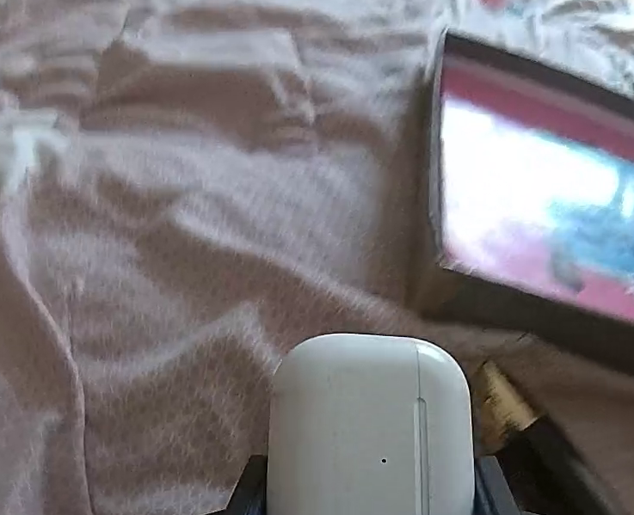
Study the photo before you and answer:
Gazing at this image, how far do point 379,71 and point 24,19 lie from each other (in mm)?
233

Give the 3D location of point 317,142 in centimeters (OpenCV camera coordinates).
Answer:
(0.0, -5.8, 26.1)

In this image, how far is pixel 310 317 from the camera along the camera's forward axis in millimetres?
171

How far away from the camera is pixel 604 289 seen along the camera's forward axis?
21.7cm

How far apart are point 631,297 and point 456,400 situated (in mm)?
164

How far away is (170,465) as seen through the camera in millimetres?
143

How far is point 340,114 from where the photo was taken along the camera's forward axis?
0.272m

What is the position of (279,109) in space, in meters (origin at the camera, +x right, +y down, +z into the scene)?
(-0.021, -0.078, 0.271)

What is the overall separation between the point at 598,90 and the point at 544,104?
45 mm

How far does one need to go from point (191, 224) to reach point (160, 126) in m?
0.082

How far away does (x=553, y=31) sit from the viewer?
46.8cm

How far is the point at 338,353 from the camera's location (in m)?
0.110

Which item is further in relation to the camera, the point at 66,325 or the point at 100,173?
the point at 100,173

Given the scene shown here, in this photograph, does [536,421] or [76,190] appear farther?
[76,190]

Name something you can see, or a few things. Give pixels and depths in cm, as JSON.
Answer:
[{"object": "earbud case", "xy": [370, 466], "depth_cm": 9.5}]

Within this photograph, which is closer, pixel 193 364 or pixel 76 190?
pixel 193 364

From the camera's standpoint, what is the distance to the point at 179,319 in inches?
6.76

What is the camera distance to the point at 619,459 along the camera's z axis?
0.164 meters
